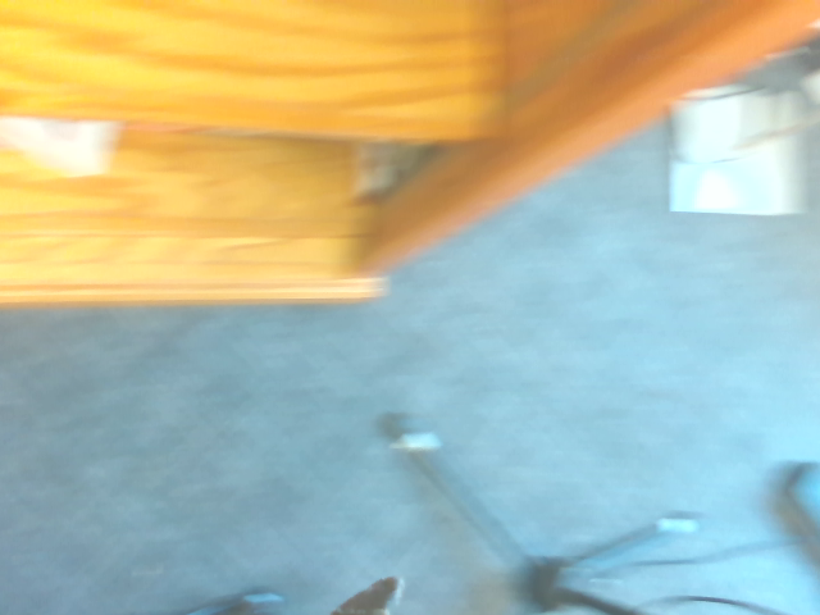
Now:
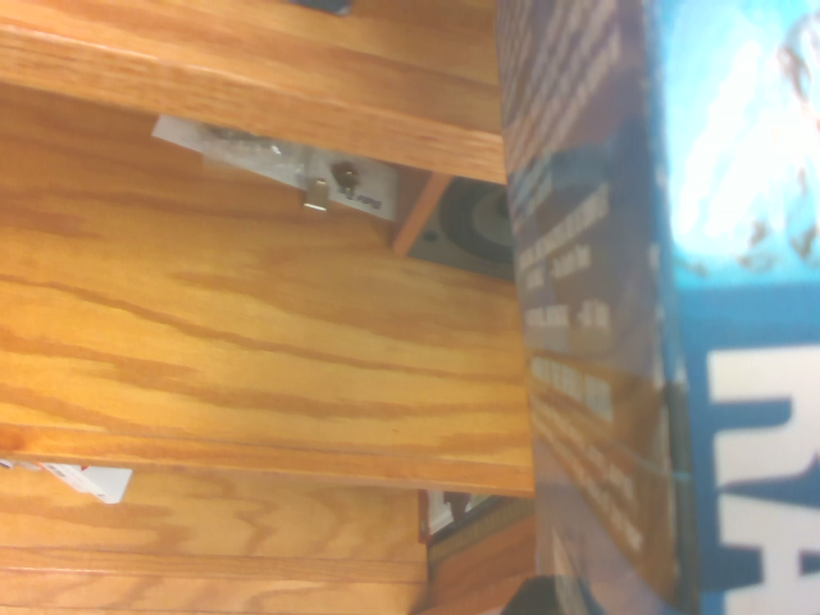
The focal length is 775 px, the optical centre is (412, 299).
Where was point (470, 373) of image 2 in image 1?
[367, 39]
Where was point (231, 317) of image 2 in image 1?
out of view
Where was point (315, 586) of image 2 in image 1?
[269, 240]
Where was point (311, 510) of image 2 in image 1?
[259, 181]
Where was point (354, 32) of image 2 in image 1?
out of view
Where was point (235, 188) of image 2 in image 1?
out of view
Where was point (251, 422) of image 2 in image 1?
[181, 82]
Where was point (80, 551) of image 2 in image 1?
[64, 216]
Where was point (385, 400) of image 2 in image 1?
[293, 63]
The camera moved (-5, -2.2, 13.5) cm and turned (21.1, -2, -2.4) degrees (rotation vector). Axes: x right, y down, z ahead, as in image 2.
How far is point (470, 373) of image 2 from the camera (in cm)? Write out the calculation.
In image 1: (367, 39)
Lens distortion: small
Without the rotation = (367, 39) rotated by (-21.1, 2, 2.4) degrees = (401, 333)
Parallax in x = 401 − 470 = -69 px
Pixels from centre = 401 − 412 = -11 px
Depth = (focal length × move right − pixels from centre × move ahead) / parallax = (775 × (-5) − (-11) × 13.5) / (-69) = (-3875 − (-148.5)) / (-69) = -3726.5 / (-69) = 54.0 cm
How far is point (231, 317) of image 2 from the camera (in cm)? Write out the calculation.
In image 1: out of view, so can't triangulate
Estimated depth ≈ 50.3 cm
